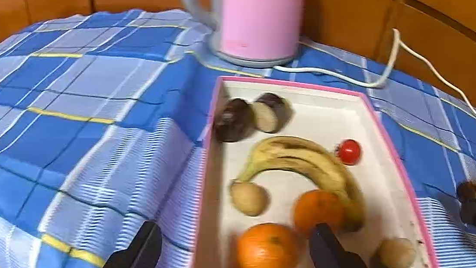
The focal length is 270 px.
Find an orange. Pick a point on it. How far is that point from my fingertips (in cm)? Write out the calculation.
Where the fingertips would meet: at (234, 224), depth ≈ 13.1 cm
Orange: at (269, 248), depth ≈ 15.7 cm
Forward = object depth - fingertip depth = 15.7 - 13.1 = 2.6 cm
Right of the fingertips ≈ 2.2 cm
Down from the fingertips ≈ 2.4 cm
Straight-line distance = √(forward² + right² + down²) = √(2.6² + 2.2² + 2.4²) = 4.2 cm
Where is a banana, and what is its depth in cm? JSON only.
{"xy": [302, 156], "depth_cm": 23.2}
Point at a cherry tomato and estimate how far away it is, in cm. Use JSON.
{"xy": [348, 150], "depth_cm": 25.0}
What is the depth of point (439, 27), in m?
0.386
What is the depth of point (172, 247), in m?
0.187
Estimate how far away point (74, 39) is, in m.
0.473
